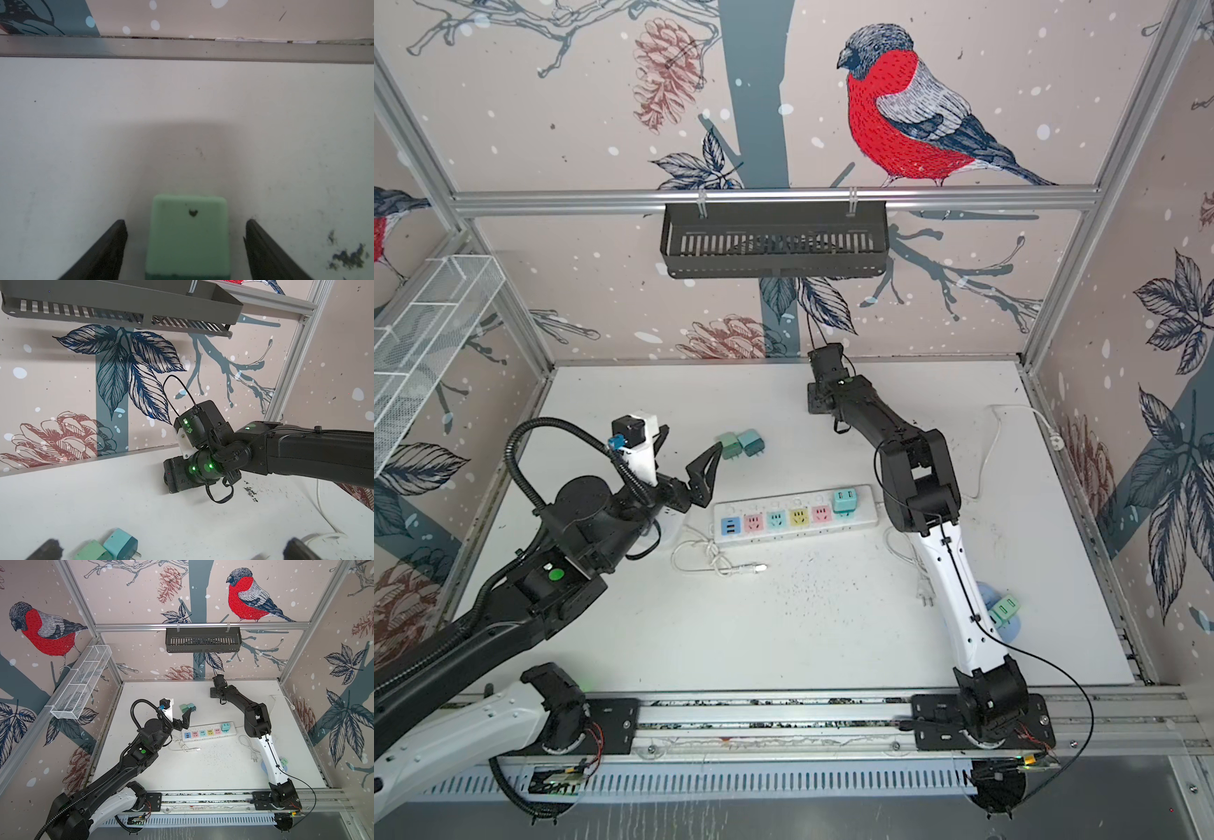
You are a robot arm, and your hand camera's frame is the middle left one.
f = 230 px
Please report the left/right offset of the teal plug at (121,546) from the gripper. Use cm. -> left by 7.9 centimetres
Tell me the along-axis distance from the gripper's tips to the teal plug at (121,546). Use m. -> 0.186 metres
